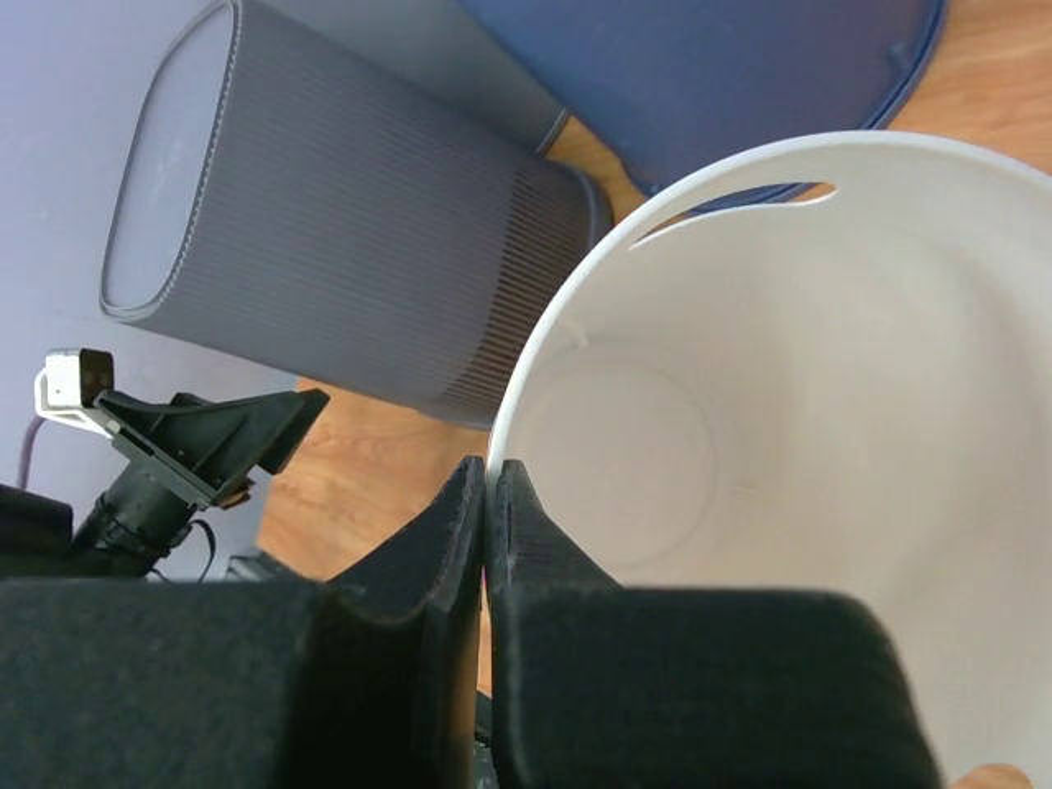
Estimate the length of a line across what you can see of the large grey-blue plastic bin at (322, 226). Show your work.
Physical size ≈ 20.4 cm
Opposite edges: (266, 364), (414, 89)
Apparent size = sqrt((414 - 266)^2 + (364 - 89)^2) = 312 px
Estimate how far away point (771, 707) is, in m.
0.029
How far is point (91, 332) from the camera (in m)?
0.749
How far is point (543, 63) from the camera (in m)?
0.360
